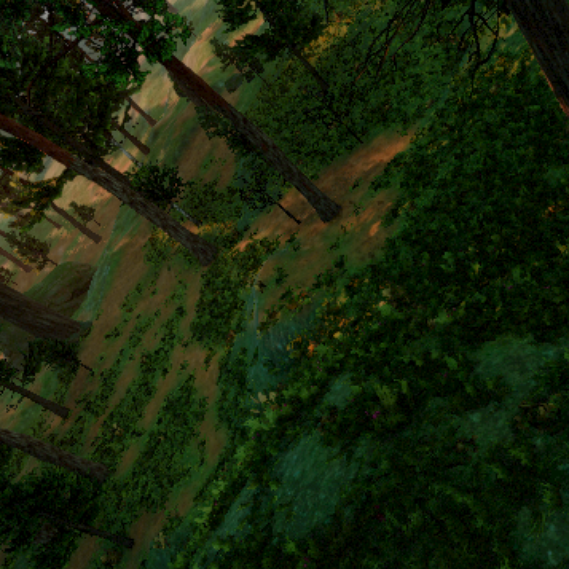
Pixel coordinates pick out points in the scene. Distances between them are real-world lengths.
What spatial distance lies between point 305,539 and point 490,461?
7.82 ft

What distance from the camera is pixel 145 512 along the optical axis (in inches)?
853

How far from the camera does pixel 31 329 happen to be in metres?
34.6

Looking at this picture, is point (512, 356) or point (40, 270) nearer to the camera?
point (512, 356)

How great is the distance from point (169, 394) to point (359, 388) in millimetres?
19055

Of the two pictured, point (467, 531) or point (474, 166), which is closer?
point (467, 531)

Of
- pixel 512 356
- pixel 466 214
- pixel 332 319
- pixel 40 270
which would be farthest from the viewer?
pixel 40 270

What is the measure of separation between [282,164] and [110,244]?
32265 mm

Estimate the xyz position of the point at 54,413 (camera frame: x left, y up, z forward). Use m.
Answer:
(12.41, -6.81, 31.14)

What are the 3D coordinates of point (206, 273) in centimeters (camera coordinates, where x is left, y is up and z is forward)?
(415, 82, 2905)

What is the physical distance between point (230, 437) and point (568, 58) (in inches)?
667

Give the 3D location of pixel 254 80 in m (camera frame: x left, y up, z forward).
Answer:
(2.28, 16.04, 38.60)

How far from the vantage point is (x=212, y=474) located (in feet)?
64.4

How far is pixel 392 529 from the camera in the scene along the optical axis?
5333 mm

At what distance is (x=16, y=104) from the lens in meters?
33.4

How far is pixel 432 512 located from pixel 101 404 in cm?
2674

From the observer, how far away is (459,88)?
16.5 meters

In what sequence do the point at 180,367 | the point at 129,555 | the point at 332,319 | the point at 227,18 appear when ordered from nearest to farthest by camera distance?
the point at 332,319 < the point at 129,555 < the point at 227,18 < the point at 180,367

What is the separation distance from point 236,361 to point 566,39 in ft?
56.6

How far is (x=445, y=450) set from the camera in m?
5.80

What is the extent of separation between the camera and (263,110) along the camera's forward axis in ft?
107

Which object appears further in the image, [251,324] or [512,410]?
[251,324]

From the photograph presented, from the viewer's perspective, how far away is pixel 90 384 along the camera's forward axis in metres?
31.9
